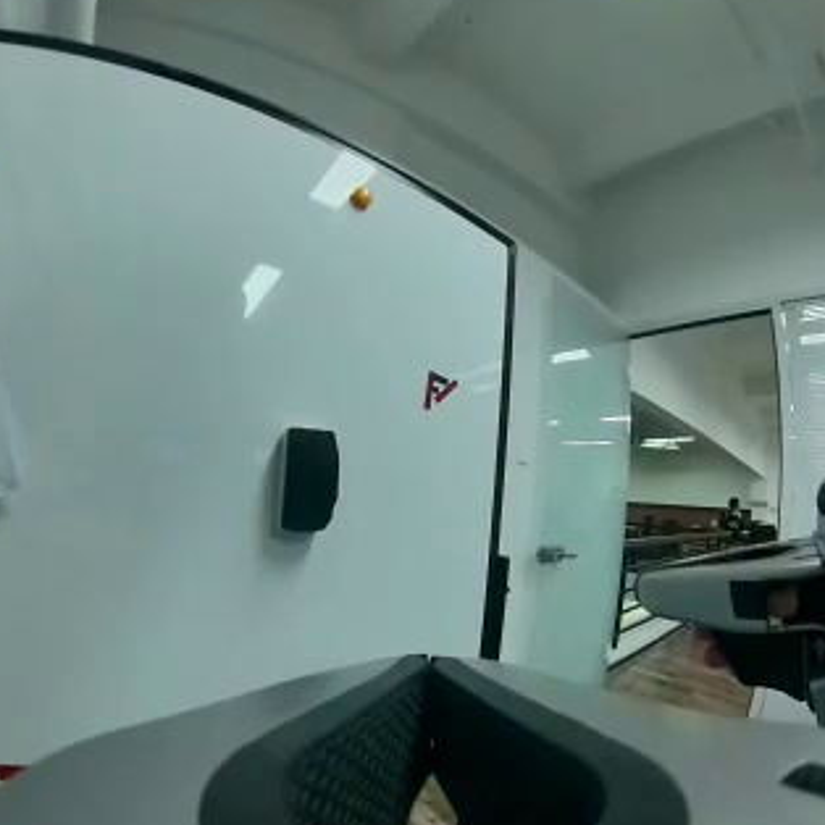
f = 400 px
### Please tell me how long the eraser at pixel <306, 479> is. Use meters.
approximately 0.115m

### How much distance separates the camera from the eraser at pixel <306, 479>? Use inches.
approximately 16.4in

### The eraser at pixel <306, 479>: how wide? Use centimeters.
approximately 7.2cm

